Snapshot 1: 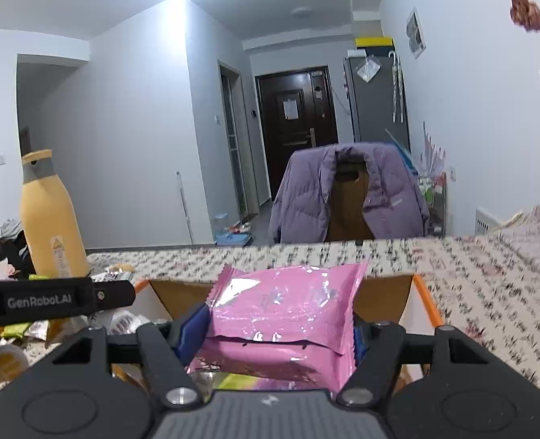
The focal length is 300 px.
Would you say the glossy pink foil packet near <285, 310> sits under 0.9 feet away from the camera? yes
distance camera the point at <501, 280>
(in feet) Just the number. 1.1
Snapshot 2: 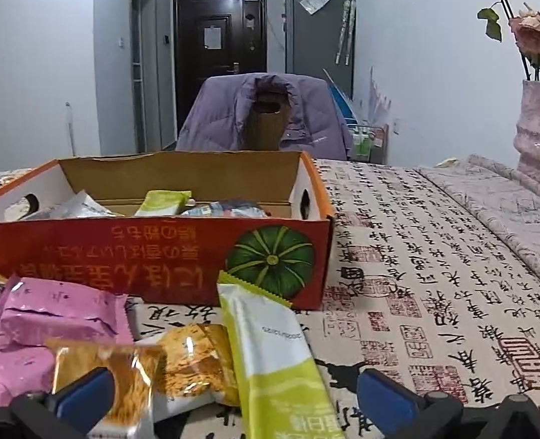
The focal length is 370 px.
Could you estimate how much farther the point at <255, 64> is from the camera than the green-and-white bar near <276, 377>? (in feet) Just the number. 14.2
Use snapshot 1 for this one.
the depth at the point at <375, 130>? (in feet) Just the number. 8.9
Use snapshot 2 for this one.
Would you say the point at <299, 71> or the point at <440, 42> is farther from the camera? point at <299, 71>
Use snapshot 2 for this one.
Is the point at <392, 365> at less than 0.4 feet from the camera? no
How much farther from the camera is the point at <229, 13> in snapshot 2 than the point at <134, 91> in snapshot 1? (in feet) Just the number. 5.2
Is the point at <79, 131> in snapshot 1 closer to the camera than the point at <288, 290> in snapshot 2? no
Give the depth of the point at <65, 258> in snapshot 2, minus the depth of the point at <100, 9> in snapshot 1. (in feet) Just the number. -6.1
